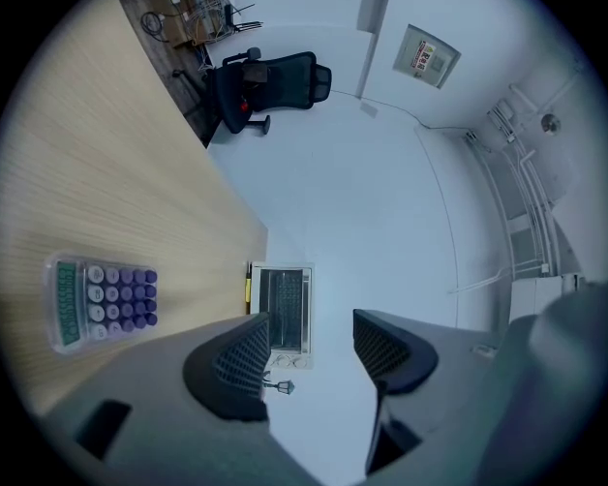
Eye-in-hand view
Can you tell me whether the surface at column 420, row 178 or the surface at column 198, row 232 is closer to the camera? surface at column 198, row 232
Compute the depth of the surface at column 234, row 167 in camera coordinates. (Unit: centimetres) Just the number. 95.4
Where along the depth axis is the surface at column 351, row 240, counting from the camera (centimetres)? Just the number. 84.6
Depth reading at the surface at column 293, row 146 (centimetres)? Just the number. 99.3
